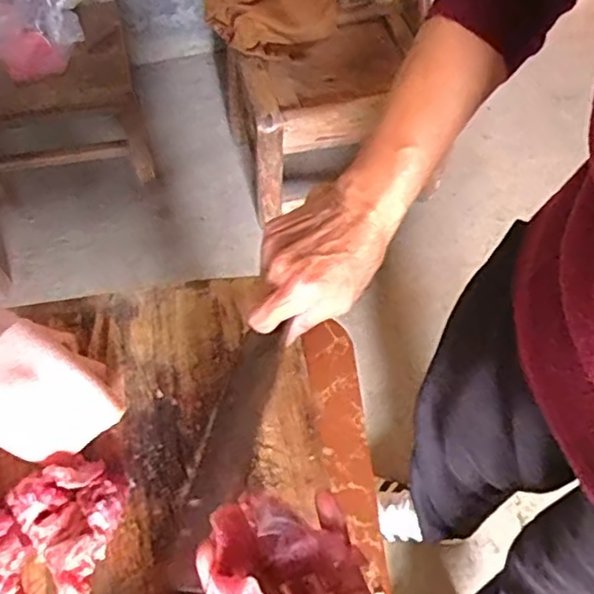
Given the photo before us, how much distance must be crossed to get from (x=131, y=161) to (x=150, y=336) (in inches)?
33.86

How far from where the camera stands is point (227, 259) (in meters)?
1.258

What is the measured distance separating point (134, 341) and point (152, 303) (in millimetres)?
36

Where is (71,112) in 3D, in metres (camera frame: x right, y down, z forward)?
(-0.403, -0.330, 1.056)

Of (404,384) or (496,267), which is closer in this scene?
(496,267)

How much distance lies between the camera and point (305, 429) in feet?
1.600

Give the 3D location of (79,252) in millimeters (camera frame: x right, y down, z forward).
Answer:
(-442, -91, 1232)

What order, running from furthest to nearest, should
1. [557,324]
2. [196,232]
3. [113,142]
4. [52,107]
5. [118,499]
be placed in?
[196,232] → [113,142] → [52,107] → [118,499] → [557,324]

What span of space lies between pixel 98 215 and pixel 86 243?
71 mm

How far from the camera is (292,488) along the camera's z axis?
0.464 metres

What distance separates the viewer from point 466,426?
1.957ft

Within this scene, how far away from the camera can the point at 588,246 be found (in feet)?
0.936

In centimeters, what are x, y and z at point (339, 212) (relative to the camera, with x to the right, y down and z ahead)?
(2.8, -5.9, 42.4)

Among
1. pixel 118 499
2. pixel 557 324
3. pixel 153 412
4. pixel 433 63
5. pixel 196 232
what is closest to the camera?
pixel 557 324

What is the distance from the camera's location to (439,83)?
1.286 ft

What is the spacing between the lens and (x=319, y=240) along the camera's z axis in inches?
16.24

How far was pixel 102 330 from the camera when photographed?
0.518 metres

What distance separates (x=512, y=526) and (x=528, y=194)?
0.681 meters

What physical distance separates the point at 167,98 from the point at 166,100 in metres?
0.016

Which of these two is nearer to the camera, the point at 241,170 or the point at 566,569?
the point at 566,569

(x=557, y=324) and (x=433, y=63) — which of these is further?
(x=433, y=63)

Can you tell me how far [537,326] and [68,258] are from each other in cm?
104.7

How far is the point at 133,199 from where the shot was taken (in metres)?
1.297
